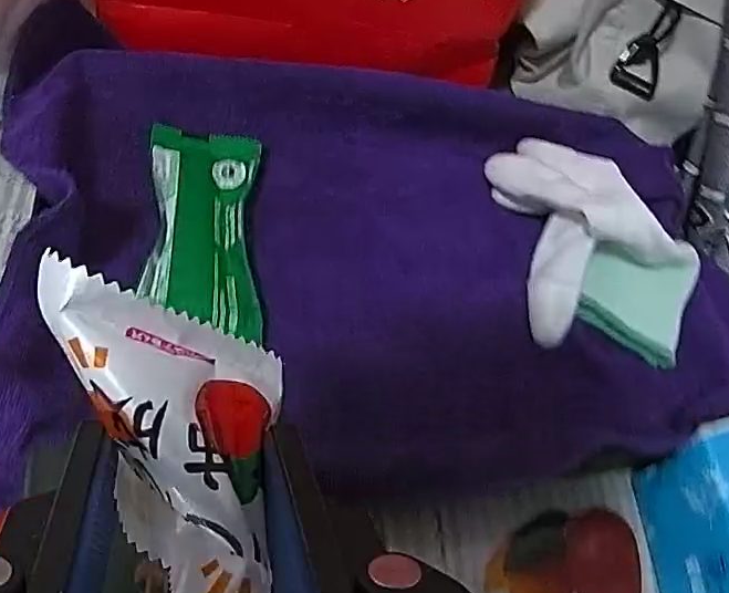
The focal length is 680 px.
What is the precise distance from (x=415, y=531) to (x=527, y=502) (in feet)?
0.18

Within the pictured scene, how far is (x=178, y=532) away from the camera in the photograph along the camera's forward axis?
0.377 ft

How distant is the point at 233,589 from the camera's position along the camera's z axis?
0.380 ft

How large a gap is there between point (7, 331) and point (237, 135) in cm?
16.6

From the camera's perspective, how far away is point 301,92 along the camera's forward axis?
0.34 metres

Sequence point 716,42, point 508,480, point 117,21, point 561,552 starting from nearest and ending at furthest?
1. point 508,480
2. point 561,552
3. point 117,21
4. point 716,42

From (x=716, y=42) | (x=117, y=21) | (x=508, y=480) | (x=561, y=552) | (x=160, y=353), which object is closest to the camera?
(x=160, y=353)

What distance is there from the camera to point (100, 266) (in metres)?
0.27

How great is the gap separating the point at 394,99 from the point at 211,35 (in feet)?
0.34

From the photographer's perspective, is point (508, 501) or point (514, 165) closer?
point (508, 501)

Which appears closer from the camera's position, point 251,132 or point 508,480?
point 508,480

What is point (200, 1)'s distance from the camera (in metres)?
0.32

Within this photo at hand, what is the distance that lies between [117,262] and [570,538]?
228 millimetres

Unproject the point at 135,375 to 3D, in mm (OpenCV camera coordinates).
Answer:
(-38, 13, 108)

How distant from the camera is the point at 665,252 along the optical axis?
0.32m

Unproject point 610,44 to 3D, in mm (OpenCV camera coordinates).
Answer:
(160, -149, 384)

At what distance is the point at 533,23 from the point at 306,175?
175mm

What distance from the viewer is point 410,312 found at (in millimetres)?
309

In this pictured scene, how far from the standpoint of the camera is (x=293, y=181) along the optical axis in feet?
1.09

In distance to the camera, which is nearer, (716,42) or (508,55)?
(716,42)

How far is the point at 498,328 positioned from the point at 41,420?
8.17 inches

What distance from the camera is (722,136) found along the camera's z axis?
13.69 inches

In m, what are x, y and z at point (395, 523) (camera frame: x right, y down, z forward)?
(0.015, 0.087, 0.253)
